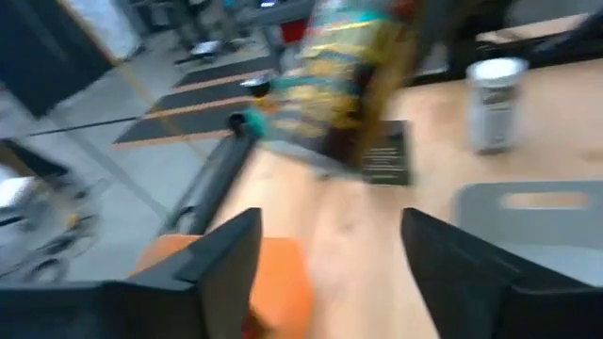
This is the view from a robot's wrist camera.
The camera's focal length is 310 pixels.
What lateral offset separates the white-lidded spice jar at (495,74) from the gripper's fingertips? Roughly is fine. The arm's lateral step to align the jaws with the white-lidded spice jar is 192 millimeters to the right.
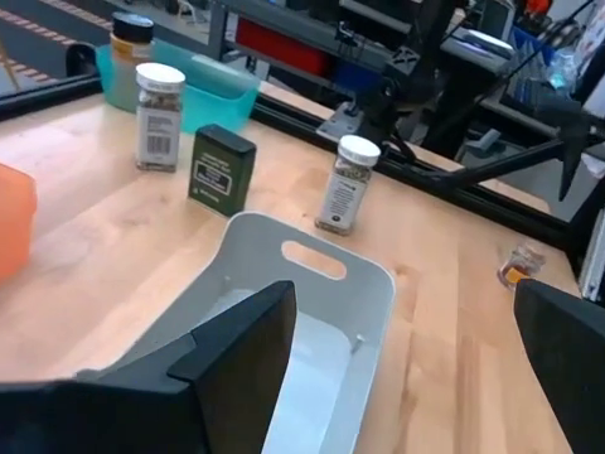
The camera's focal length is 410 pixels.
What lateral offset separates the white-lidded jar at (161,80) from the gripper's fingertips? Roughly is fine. The arm's lateral step to align the jaws with the white-lidded jar at (161,80) is 211 millimeters to the left.
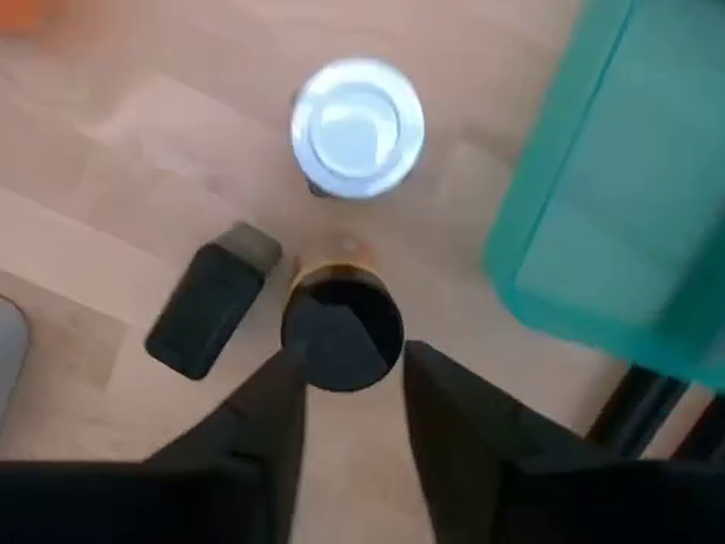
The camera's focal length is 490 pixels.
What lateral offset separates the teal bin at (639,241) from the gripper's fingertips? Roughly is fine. The arm's lateral step to align the jaws with the teal bin is 174 millimeters to the right.
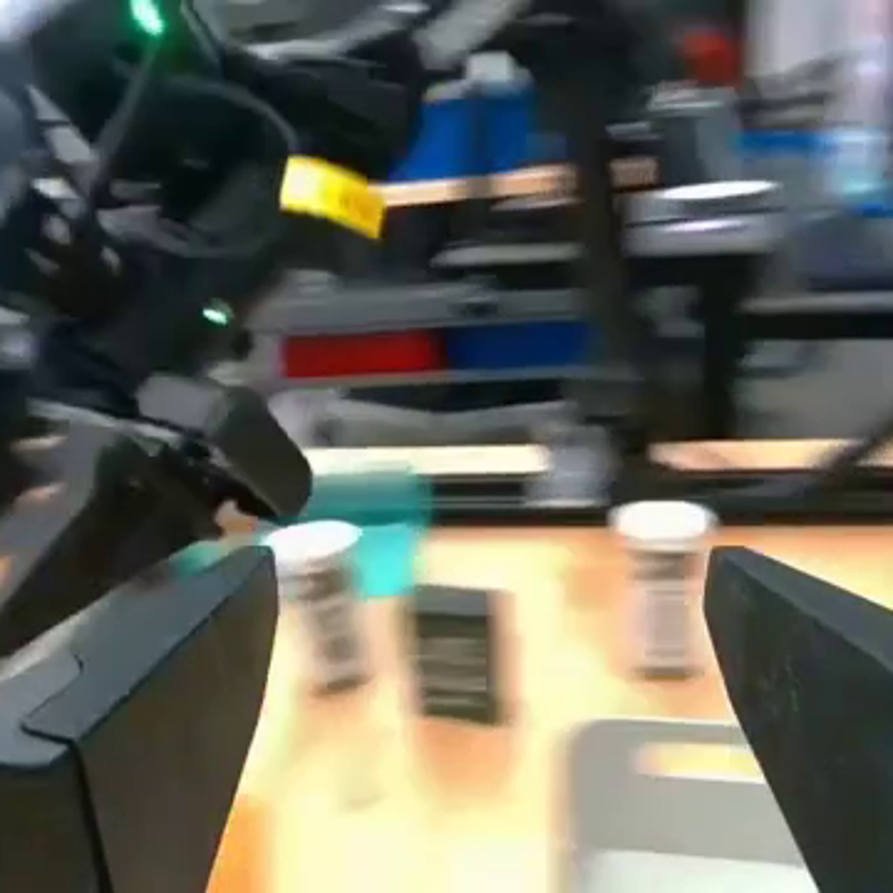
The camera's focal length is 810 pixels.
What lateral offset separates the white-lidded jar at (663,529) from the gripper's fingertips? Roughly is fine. The arm's lateral step to align the jaws with the white-lidded jar at (663,529) is 138 millimeters to the right.
